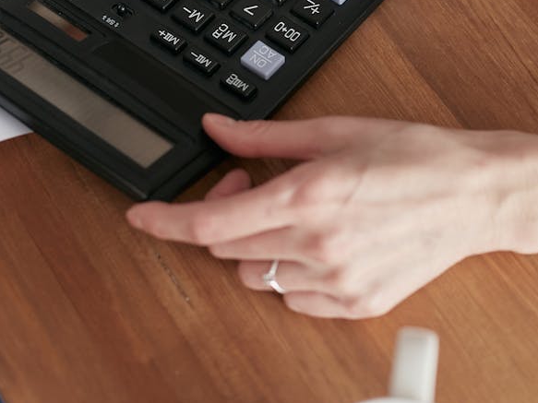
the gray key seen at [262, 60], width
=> Something like 1.8 cm.
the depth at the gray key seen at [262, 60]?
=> About 78.2 cm.
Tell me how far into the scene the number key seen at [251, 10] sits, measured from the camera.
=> That's 79.9 cm.
